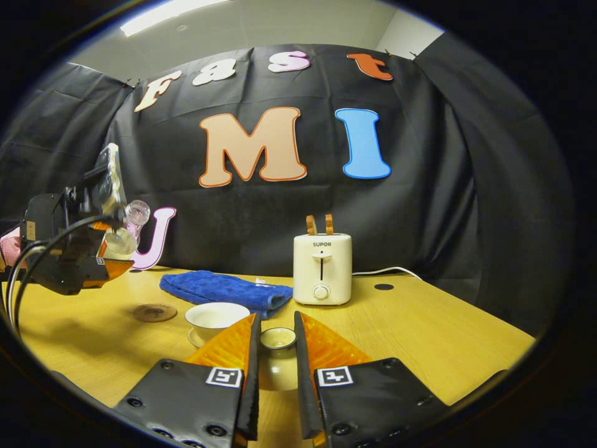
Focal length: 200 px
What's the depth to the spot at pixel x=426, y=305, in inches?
Depth: 13.4 inches.
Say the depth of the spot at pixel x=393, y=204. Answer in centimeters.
The spot at pixel x=393, y=204 sits about 61.8 centimeters away.
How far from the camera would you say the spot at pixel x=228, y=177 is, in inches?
About 26.3 inches.
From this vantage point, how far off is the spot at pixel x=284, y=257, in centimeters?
Around 70.9 centimeters.
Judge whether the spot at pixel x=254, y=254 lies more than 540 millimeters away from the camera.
yes
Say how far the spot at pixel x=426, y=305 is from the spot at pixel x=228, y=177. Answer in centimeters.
Around 73.9 centimeters.
